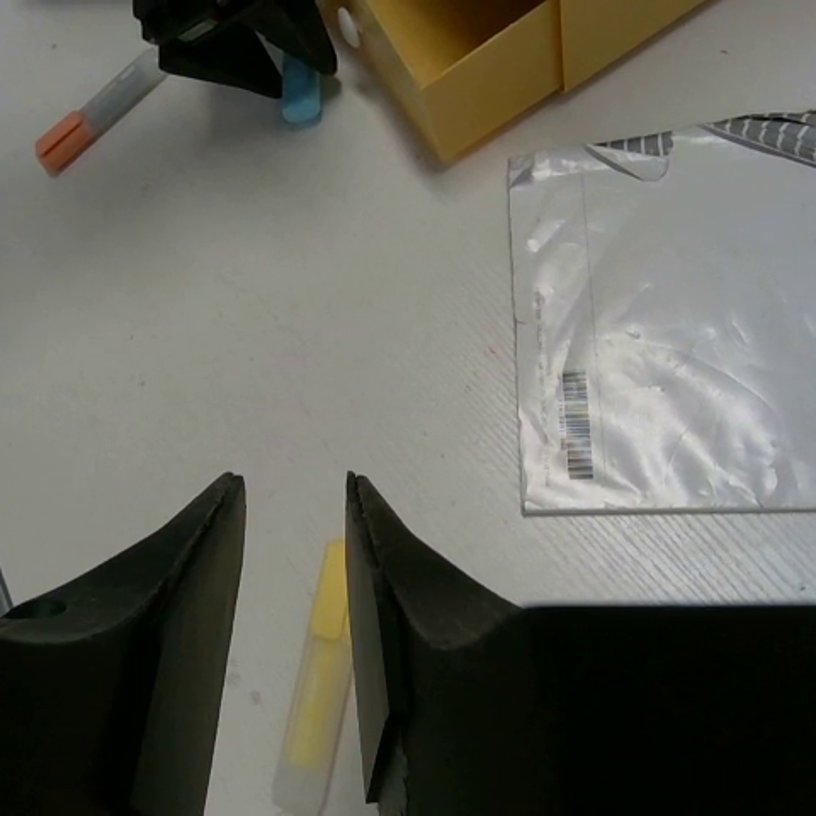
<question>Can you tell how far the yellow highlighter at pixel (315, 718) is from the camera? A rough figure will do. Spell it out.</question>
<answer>Twenty-nine centimetres.</answer>
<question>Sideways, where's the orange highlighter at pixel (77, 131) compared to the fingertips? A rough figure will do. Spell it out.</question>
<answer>Left: seventeen centimetres.</answer>
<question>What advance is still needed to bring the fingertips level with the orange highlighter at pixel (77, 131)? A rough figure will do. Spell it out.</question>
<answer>Thirty-eight centimetres.</answer>
